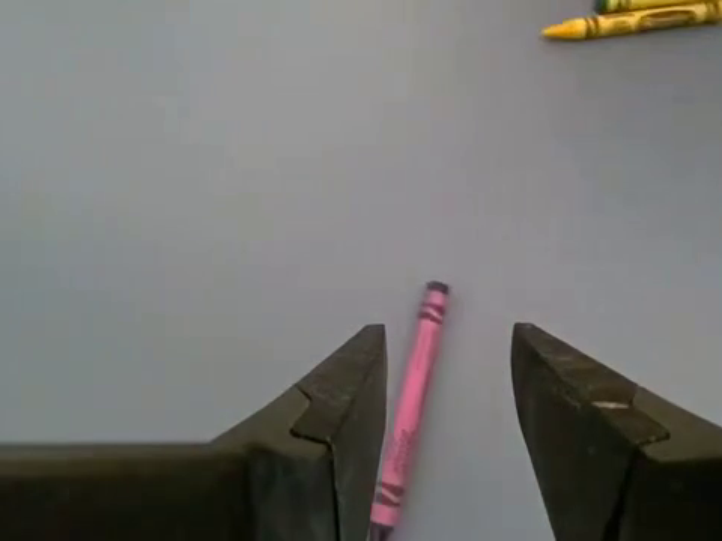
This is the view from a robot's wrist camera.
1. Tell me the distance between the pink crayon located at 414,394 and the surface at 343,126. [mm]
115
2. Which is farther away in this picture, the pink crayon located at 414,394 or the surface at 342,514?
pink crayon located at 414,394
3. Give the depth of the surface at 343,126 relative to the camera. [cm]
20.9
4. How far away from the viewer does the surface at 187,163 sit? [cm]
20.6
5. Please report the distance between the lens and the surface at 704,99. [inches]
8.1
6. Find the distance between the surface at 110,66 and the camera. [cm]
22.5
